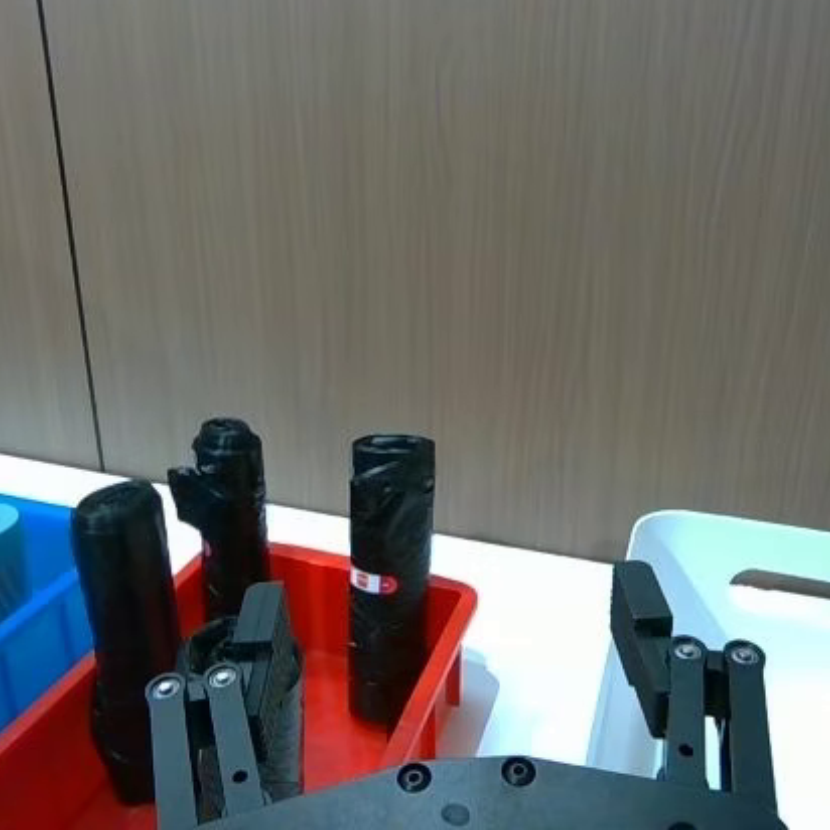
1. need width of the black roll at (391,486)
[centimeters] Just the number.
4.1
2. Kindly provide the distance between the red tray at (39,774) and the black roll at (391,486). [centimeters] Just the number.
21.0
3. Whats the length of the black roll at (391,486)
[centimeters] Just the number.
16.3
